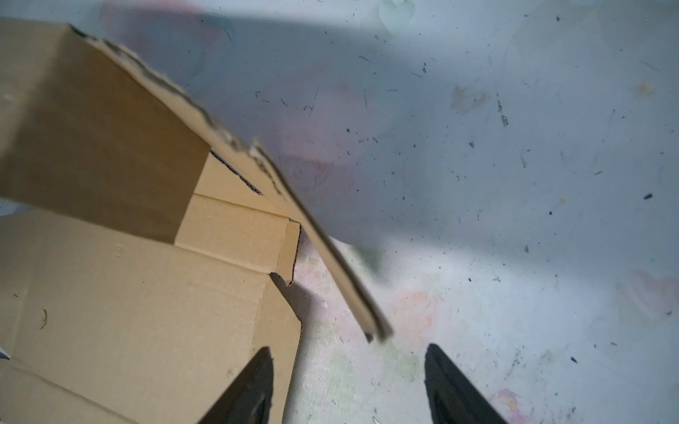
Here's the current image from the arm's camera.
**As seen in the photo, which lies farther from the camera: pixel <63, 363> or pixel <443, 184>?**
pixel <63, 363>

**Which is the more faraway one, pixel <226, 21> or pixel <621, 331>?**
pixel <226, 21>

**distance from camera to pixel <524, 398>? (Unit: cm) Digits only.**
18.3

